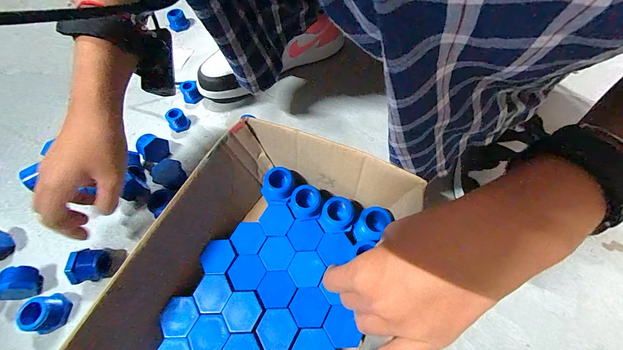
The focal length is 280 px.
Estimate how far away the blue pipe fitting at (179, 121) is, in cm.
42.2
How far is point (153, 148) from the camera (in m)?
0.379
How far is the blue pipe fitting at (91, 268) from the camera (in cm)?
31.3
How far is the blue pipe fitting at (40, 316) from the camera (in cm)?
29.5
